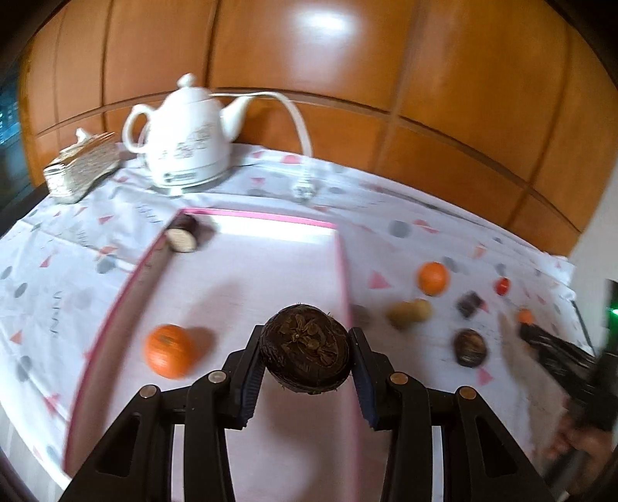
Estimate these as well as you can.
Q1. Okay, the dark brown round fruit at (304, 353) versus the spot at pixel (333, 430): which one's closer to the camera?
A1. dark brown round fruit at (304, 353)

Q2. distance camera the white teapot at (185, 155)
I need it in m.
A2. 0.293

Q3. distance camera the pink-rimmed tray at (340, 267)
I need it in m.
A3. 0.224

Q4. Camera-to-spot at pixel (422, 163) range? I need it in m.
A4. 0.413

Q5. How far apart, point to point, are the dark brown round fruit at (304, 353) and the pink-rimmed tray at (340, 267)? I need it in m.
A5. 0.140

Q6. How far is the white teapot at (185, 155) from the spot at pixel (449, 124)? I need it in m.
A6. 0.479

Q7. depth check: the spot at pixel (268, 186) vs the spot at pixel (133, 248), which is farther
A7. spot at pixel (268, 186)

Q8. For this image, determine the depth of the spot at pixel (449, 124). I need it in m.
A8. 0.340

